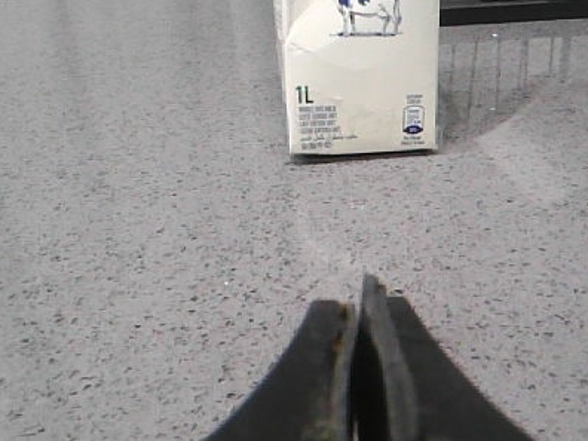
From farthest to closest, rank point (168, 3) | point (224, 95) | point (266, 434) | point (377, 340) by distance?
1. point (168, 3)
2. point (224, 95)
3. point (377, 340)
4. point (266, 434)

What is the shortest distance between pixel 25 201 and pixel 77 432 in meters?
0.16

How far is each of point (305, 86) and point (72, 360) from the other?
0.16 metres

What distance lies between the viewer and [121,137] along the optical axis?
40.7 cm

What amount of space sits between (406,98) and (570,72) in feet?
0.56

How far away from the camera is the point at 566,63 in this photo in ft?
1.53

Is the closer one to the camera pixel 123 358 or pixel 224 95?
pixel 123 358

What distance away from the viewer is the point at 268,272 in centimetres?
27.6

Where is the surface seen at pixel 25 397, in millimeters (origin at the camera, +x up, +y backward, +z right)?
(-52, -229, -79)

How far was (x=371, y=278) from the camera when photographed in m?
0.26

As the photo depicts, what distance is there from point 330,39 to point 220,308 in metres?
0.14

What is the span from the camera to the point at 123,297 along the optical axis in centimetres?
27.1

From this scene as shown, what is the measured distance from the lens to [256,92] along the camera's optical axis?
459mm

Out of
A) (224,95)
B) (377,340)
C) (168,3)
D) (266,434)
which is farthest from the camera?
(168,3)

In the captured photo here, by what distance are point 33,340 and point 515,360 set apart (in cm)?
15.7

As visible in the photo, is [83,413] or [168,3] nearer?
[83,413]

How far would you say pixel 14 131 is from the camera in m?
0.43

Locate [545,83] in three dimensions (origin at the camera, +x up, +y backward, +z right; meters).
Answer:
(0.084, -0.435, 0.155)

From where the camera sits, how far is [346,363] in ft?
0.32

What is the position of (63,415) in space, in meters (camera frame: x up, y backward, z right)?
(-0.056, -0.221, -0.066)

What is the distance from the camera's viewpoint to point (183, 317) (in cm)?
25.7

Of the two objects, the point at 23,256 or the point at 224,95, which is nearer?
the point at 23,256
